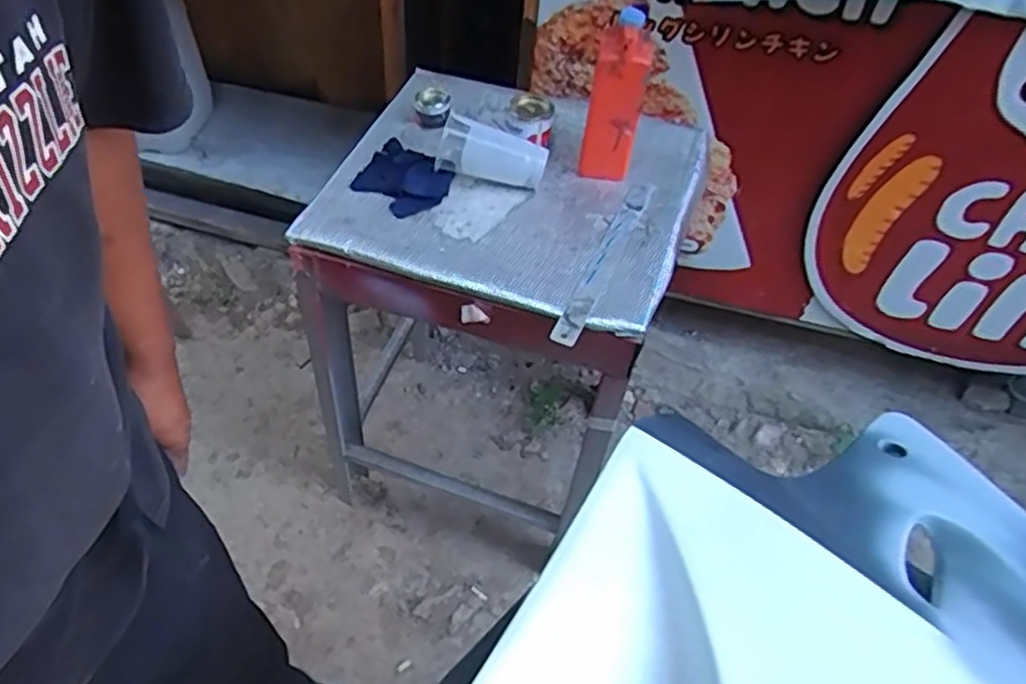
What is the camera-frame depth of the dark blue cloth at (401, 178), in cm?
108.3
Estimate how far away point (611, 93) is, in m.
0.979
